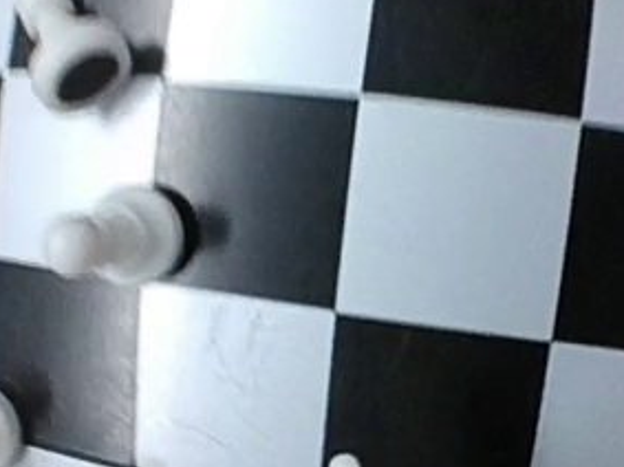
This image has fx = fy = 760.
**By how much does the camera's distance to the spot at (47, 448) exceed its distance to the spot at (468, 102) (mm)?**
22

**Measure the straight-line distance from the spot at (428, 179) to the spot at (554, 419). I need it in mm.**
39

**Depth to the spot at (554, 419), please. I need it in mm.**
103

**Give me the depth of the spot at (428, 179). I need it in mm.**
106

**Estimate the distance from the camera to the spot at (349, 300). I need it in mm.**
110

